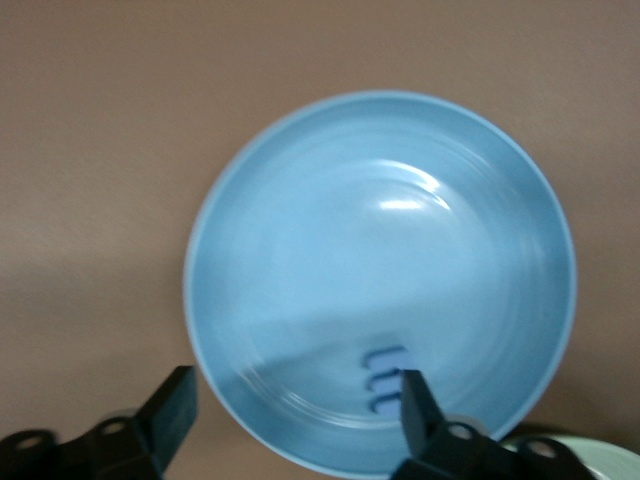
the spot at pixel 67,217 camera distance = 20.6 centimetres
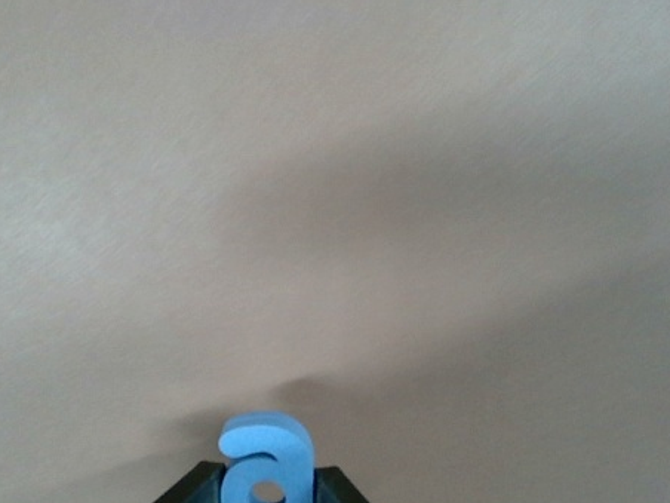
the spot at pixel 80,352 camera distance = 17.2 centimetres
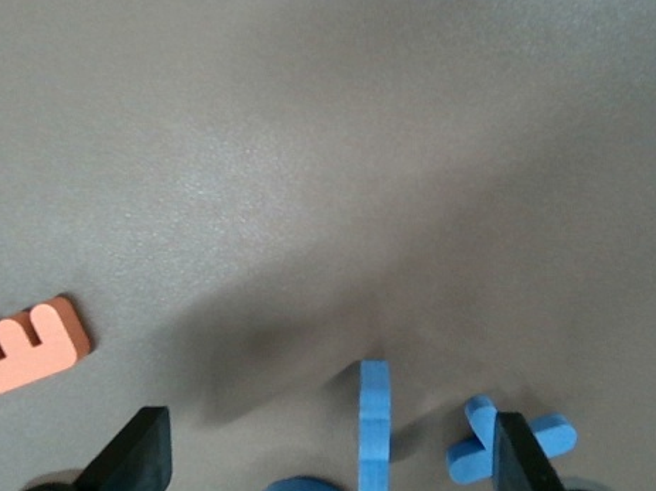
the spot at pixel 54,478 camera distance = 17.7 centimetres
